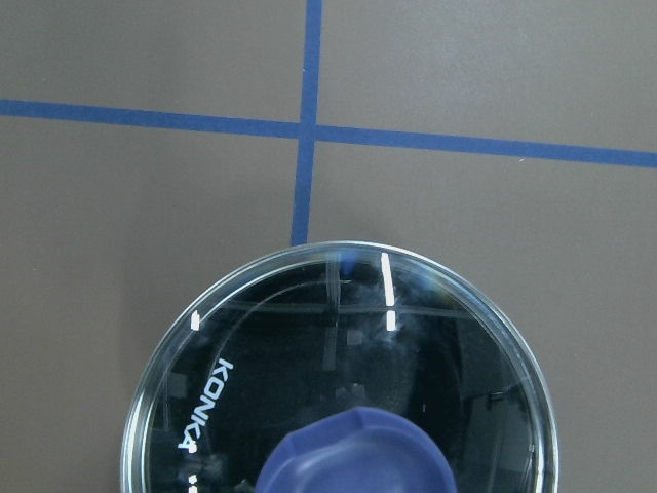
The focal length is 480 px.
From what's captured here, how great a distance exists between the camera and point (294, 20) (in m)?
0.300

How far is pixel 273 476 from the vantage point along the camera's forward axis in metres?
0.141

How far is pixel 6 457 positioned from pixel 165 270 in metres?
0.138

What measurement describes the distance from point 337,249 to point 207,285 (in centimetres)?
9.9

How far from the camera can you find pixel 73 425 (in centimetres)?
27.4

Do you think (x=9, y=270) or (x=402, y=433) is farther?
(x=9, y=270)

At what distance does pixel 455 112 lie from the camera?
0.983 ft

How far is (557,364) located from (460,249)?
0.092m

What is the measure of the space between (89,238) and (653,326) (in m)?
0.348

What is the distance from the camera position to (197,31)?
29.6 cm

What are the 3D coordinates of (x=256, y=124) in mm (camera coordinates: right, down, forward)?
(-45, -76, 294)

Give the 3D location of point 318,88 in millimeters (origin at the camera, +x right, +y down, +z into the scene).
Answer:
(-6, -100, 297)

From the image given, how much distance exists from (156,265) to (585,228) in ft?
0.868

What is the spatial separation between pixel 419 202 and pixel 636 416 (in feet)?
0.611

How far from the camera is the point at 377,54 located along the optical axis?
0.986 feet

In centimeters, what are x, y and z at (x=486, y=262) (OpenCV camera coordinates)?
(9.7, 0.9, 29.3)

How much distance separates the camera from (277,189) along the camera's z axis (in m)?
0.291

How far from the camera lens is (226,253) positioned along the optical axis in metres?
0.286

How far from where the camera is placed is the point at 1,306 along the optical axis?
0.278 metres

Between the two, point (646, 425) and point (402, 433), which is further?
point (646, 425)

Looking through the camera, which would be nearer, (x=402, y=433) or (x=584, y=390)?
(x=402, y=433)
